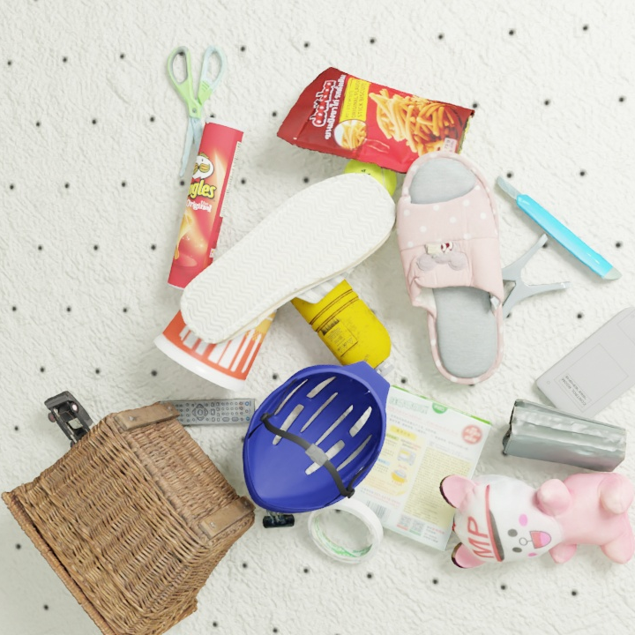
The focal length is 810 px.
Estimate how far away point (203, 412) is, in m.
1.05
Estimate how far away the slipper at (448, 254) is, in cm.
91.1
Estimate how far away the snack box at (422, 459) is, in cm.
99.0
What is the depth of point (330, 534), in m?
0.99
